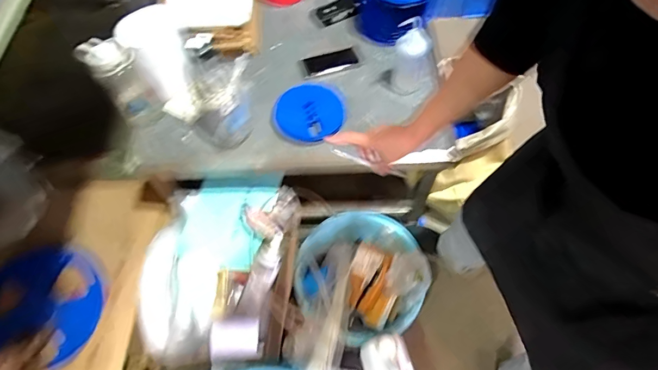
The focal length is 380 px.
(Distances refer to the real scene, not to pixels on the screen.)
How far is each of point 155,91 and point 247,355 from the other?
2.171ft

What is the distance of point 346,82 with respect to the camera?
3.247 ft

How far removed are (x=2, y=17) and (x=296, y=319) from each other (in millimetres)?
819

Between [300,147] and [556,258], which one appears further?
[300,147]

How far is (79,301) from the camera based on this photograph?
95.2 centimetres

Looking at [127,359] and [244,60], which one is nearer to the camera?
[244,60]

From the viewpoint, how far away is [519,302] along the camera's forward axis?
2.204 feet

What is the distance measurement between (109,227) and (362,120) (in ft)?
2.485

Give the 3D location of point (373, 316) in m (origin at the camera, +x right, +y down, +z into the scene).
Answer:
(0.126, 0.370, 1.062)

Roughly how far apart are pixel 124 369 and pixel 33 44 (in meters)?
0.971

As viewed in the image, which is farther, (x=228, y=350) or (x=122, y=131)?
(x=122, y=131)

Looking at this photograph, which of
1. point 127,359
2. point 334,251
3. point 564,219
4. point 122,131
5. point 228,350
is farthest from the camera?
point 122,131

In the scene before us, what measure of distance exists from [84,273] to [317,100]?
0.774m

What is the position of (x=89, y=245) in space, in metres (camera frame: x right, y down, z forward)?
(-0.649, 0.165, 1.028)

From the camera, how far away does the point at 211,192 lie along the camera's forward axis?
101.0 centimetres

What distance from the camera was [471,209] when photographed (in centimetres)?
81.2

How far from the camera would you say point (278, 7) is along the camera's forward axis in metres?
1.070

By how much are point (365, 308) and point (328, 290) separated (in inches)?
4.73

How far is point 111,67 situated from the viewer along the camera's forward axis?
31.44 inches

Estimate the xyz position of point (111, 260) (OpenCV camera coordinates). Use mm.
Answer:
(-610, 211, 1062)

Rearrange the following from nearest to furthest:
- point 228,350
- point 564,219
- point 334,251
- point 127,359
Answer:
point 564,219 < point 228,350 < point 127,359 < point 334,251

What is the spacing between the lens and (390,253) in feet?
3.449

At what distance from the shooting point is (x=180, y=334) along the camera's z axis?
0.840 metres
